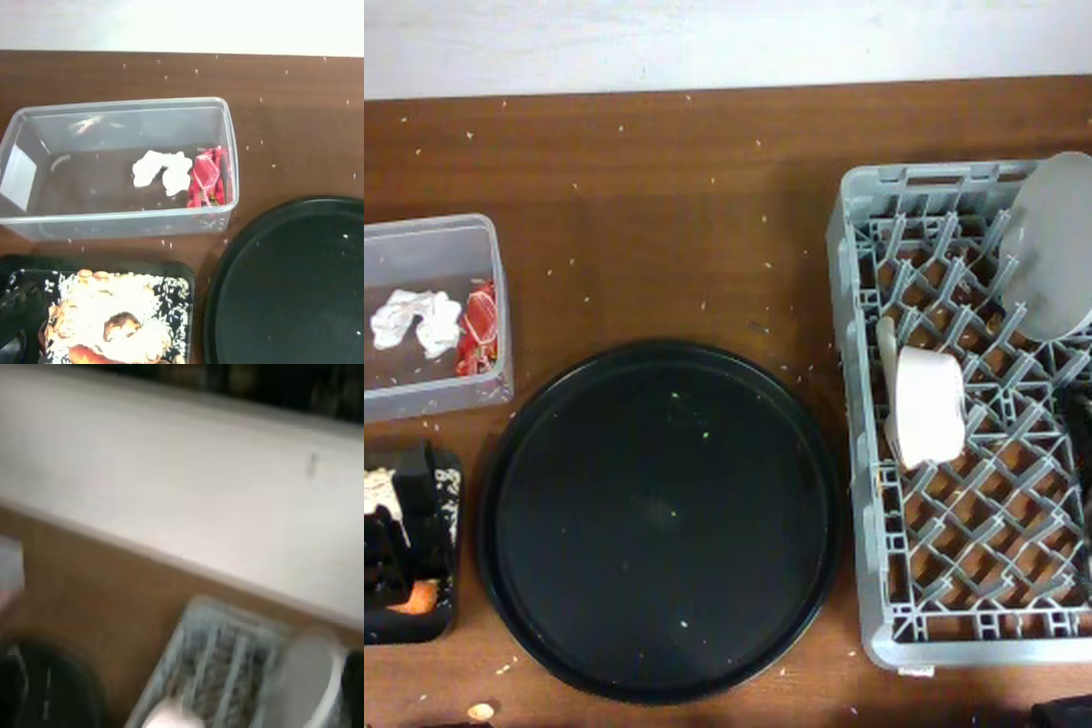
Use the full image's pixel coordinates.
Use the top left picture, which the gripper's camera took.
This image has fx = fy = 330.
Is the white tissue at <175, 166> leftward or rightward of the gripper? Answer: left
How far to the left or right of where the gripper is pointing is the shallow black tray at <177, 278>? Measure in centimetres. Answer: left by 4.1 centimetres
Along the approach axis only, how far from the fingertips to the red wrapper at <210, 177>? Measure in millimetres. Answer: 397 millimetres
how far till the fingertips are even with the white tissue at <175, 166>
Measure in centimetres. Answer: 40.8 centimetres
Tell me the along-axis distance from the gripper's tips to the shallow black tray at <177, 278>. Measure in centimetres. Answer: 27.2 centimetres
